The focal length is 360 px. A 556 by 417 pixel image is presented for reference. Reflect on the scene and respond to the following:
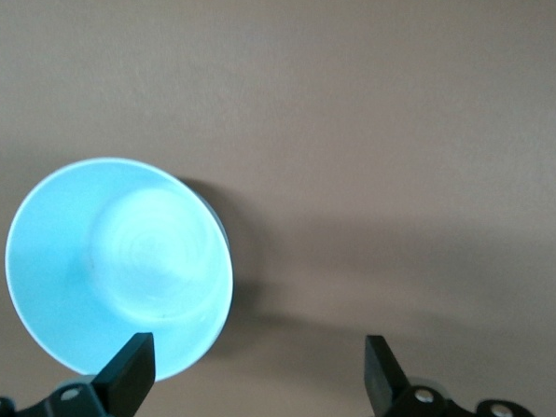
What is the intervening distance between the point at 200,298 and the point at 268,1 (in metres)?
0.177

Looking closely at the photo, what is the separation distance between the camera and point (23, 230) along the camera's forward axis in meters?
0.192

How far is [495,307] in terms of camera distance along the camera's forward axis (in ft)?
0.703

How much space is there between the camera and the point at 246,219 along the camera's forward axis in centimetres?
22.1

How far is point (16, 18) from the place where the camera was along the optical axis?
8.61 inches

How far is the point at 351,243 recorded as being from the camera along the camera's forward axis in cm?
21.7

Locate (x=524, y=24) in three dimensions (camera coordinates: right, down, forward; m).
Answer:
(0.136, -0.102, 0.196)

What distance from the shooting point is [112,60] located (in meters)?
0.217

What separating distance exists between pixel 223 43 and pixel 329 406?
0.769 ft

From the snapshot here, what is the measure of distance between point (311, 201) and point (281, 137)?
0.138ft

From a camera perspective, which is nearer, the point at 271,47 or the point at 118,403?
the point at 118,403

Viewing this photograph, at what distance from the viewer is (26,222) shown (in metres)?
0.192

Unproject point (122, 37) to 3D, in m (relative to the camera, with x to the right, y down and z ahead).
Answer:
(-0.092, -0.101, 0.215)

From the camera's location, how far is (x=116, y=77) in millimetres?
218

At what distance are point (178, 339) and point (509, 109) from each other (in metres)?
0.229

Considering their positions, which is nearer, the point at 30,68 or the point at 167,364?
the point at 167,364

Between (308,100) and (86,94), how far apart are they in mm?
134

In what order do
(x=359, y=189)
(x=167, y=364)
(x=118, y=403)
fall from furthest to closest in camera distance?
(x=359, y=189) → (x=167, y=364) → (x=118, y=403)

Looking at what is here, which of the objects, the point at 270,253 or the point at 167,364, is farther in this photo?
the point at 270,253

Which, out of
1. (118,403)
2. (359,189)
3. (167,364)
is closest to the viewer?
(118,403)

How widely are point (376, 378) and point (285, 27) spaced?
0.606 ft

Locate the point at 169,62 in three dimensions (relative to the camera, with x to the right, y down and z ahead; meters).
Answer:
(-0.064, -0.086, 0.214)

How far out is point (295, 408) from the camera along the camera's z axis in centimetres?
23.3
